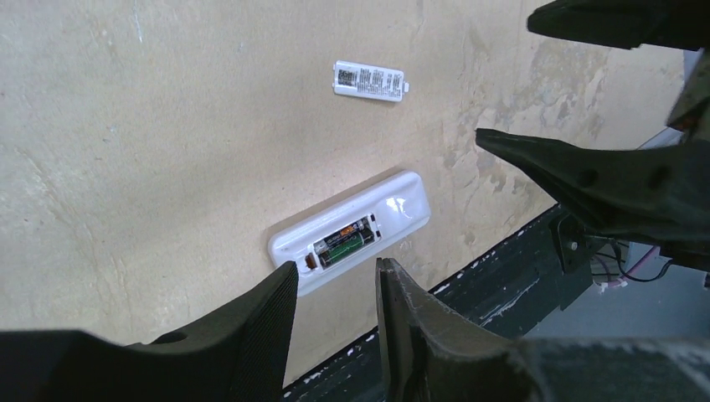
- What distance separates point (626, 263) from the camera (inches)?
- It's 18.2 in away.
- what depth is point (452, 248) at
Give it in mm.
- About 339 mm from the camera.
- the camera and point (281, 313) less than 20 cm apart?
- Yes.
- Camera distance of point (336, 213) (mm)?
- 259 mm from the camera.
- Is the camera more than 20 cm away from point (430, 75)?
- Yes.
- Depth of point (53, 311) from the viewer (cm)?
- Roughly 20.1 cm from the viewpoint.
